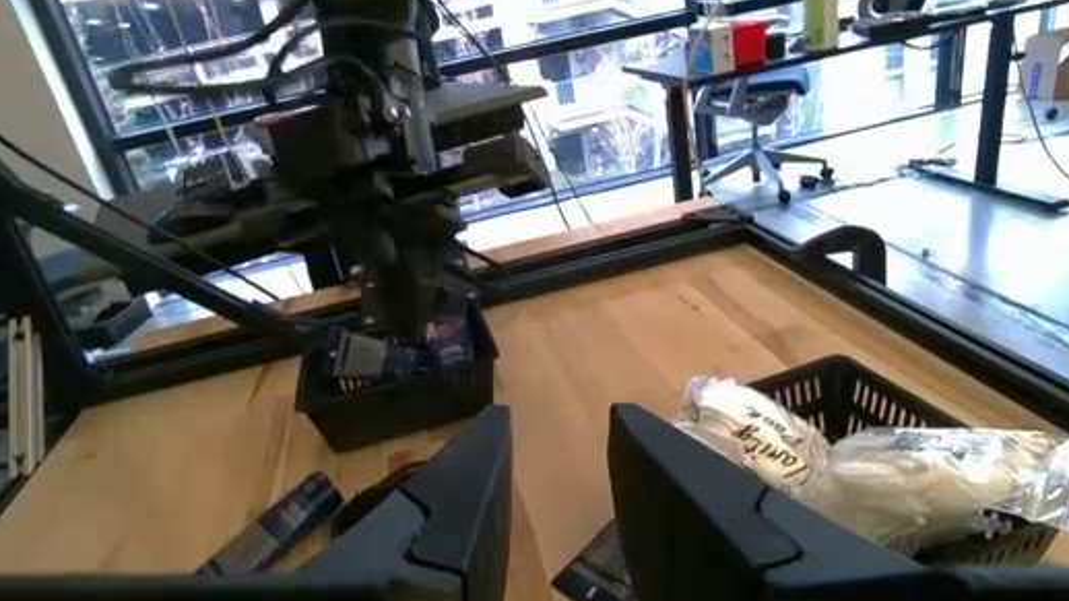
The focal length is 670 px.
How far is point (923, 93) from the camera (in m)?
3.559
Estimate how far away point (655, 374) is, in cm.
53.2
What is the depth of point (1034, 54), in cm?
342.3
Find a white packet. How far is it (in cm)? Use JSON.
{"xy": [733, 418], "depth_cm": 34.1}
